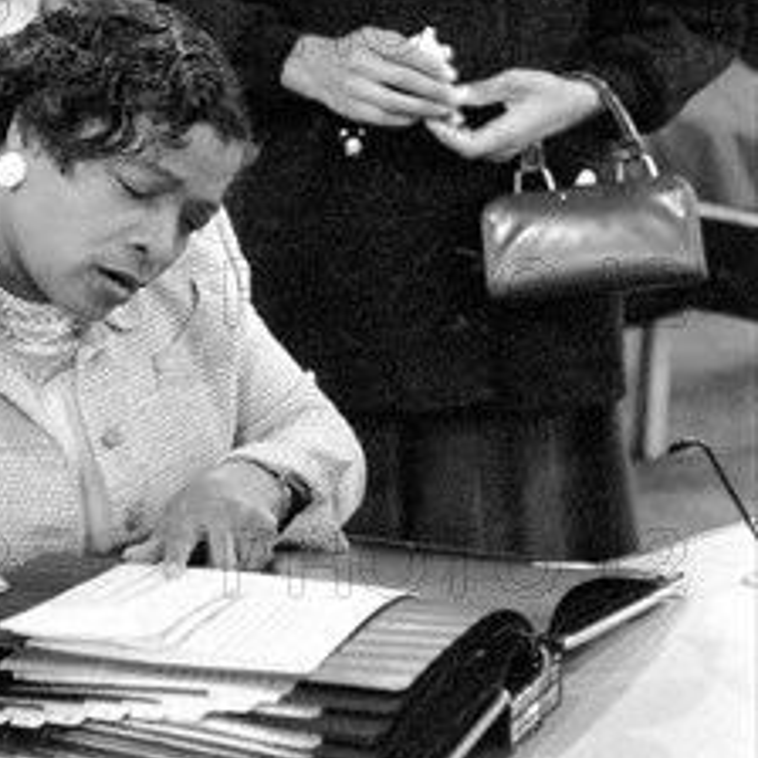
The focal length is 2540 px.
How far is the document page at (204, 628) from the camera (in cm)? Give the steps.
Edges: (3, 626), (403, 593)
True size: about 30.3 cm
Size in the image = sqrt((403 - 3)^2 + (626 - 593)^2) = 401 px
Distance from the camera = focal length * true size / size in the image = 2540 * 30.3 / 401 = 191.9 cm
